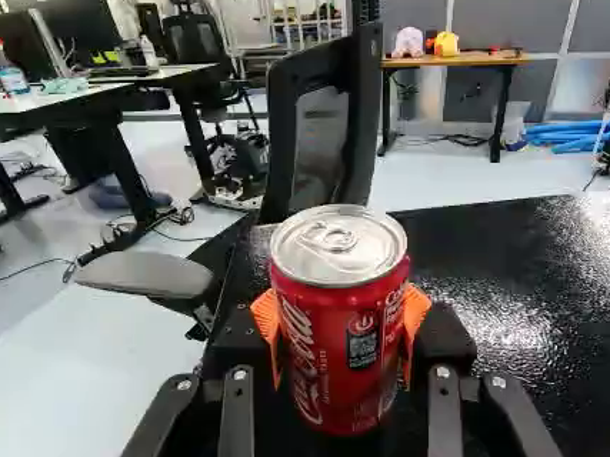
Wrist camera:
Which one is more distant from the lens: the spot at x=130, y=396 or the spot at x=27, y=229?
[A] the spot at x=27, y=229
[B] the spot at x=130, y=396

A

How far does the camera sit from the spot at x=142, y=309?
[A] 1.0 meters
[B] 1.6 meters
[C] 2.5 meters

B

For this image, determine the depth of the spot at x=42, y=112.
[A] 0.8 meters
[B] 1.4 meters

B

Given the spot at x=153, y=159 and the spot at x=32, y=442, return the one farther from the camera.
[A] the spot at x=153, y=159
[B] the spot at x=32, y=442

A

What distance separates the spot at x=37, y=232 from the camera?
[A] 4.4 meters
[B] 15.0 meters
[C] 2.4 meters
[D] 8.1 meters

C

